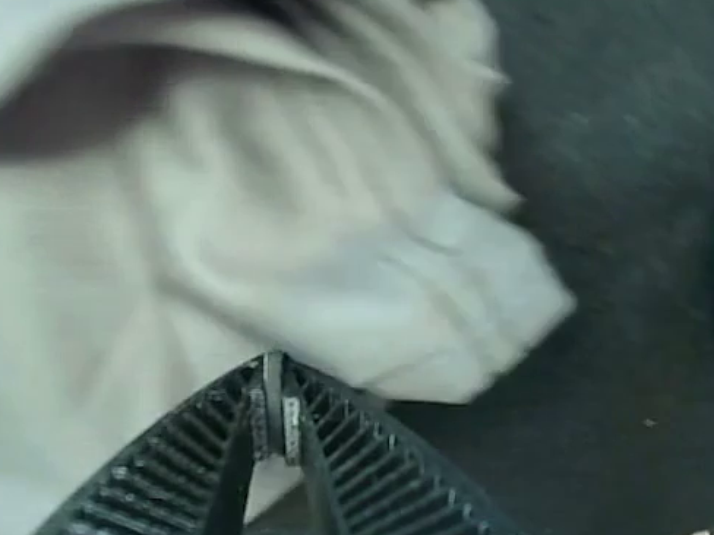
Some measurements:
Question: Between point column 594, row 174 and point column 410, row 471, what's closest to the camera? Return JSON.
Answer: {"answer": "point column 410, row 471"}

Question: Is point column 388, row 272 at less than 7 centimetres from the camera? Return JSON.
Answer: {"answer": false}

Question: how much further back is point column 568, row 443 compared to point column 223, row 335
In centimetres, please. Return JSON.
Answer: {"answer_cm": 3}

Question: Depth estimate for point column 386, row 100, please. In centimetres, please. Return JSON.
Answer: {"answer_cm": 14}

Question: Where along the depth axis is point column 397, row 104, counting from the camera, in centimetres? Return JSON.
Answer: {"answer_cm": 14}

